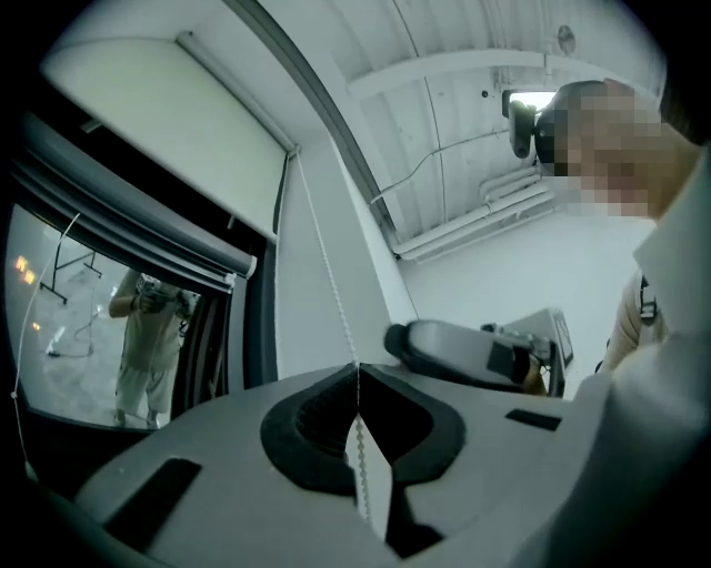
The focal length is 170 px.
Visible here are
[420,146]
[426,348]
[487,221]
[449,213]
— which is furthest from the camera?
[449,213]

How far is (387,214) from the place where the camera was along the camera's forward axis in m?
1.62

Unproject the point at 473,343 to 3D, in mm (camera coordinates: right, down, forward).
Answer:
(74, 38, 91)

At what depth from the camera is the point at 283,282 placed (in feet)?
1.18

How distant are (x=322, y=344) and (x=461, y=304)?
1.65 m

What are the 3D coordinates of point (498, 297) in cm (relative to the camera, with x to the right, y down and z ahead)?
(138.6, 14.2, 136.2)

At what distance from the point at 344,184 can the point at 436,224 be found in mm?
1852

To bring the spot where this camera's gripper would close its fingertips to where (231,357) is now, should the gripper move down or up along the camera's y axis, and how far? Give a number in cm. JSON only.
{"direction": "down", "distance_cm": 7.7}

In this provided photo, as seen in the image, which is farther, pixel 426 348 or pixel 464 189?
pixel 464 189

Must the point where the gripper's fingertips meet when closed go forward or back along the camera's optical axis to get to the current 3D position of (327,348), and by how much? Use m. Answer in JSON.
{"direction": "forward", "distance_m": 0.148}

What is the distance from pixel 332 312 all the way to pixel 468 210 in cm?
220.2

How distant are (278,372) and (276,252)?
285 mm

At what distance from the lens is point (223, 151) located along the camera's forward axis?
299 millimetres

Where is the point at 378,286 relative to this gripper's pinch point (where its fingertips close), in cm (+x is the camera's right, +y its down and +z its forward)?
(2.5, -4.8, 14.6)

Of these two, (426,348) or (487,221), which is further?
(487,221)

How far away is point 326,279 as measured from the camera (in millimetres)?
309

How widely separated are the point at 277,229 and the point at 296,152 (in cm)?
49.9

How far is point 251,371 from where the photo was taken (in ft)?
0.85

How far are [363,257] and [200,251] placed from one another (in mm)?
297

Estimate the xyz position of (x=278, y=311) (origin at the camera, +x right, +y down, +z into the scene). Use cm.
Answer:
(-16.4, 5.9, 33.4)

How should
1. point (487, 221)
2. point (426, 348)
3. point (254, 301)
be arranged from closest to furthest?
1. point (426, 348)
2. point (254, 301)
3. point (487, 221)

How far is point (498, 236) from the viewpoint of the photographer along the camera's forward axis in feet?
5.06

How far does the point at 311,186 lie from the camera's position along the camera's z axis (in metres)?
0.46

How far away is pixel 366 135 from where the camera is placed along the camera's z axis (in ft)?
2.51

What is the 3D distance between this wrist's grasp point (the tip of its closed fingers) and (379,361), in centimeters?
11.9

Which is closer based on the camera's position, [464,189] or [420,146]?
[420,146]

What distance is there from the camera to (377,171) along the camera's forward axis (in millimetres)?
980
